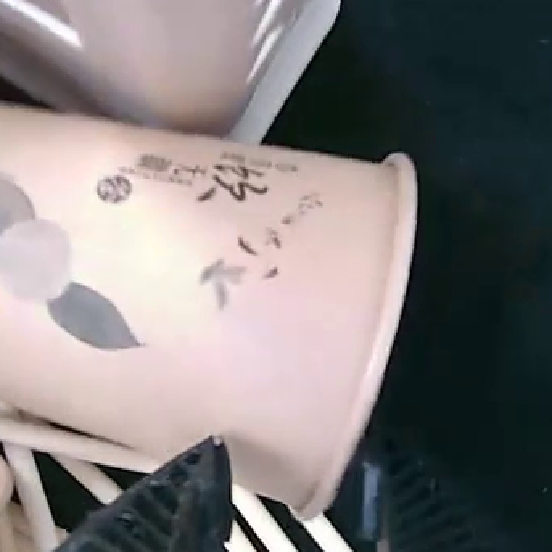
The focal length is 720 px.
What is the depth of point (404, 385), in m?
0.19
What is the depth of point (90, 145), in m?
0.14
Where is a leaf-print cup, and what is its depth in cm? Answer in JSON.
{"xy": [139, 296], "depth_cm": 13.0}
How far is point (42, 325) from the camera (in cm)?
13.3
